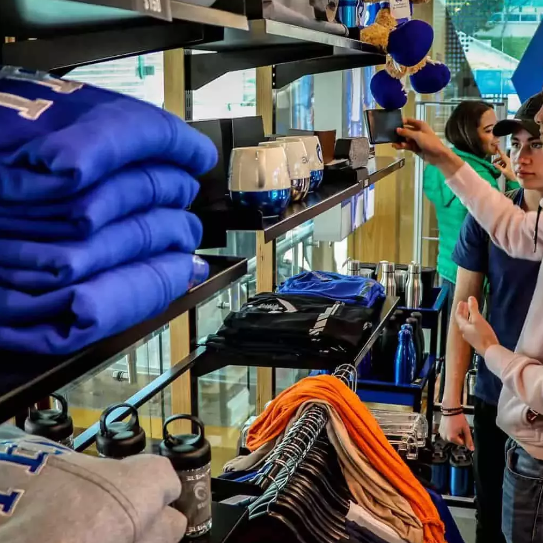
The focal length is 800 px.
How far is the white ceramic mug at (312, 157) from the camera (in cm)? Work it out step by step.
Edges: (288, 135), (316, 189)
Real size ≈ 14.1 cm
Apparent size = sqrt((316 - 288)^2 + (189 - 135)^2) = 61 px
Depth = focal length * real size / apparent size = 800 * 14.1 / 61 = 184.9 cm
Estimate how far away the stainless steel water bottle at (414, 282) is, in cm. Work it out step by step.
Edges: (414, 262), (413, 308)
Real size ≈ 20.5 cm
Apparent size = sqrt((414 - 413)^2 + (308 - 262)^2) = 46 px
Depth = focal length * real size / apparent size = 800 * 20.5 / 46 = 356.5 cm
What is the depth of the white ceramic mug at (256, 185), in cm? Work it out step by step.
Edges: (264, 145), (264, 217)
Real size ≈ 13.4 cm
Apparent size = 217 - 145 = 72 px
Depth = focal length * real size / apparent size = 800 * 13.4 / 72 = 148.9 cm
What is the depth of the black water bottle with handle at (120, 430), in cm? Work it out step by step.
Edges: (121, 402), (120, 458)
Real size ≈ 8.0 cm
Apparent size = sqrt((121 - 120)^2 + (458 - 402)^2) = 56 px
Depth = focal length * real size / apparent size = 800 * 8.0 / 56 = 114.3 cm
